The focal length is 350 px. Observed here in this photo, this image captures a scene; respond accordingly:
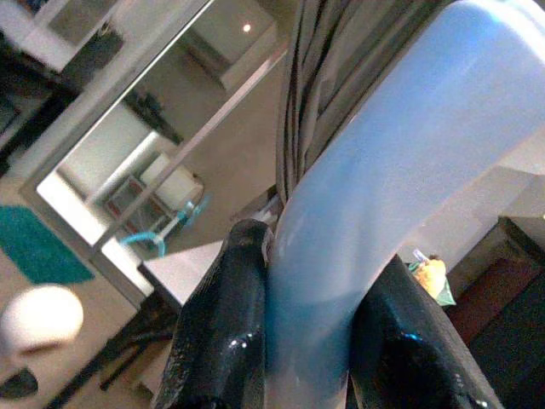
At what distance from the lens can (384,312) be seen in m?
0.06

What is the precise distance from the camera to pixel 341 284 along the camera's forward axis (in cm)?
6.3

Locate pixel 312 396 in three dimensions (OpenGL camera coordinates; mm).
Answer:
(9, -40, -70)

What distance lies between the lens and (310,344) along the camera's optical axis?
6.9 cm

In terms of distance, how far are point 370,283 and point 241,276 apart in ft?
0.08

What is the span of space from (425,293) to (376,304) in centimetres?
1.1

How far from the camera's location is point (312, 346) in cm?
6.9

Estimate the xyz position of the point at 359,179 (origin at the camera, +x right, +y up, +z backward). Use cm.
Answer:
(1.5, 0.3, -5.8)

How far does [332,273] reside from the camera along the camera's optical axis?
6.2cm

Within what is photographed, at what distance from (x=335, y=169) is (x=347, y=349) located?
0.04m

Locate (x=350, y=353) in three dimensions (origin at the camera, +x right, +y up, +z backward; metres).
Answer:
(0.016, -0.031, -0.069)

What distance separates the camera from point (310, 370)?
6.9 cm

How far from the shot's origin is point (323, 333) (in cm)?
6.9

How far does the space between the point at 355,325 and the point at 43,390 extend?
1.07m

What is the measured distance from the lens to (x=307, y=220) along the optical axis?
6.0 centimetres

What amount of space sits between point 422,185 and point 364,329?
2.9 cm

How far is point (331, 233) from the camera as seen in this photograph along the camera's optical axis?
0.196 ft
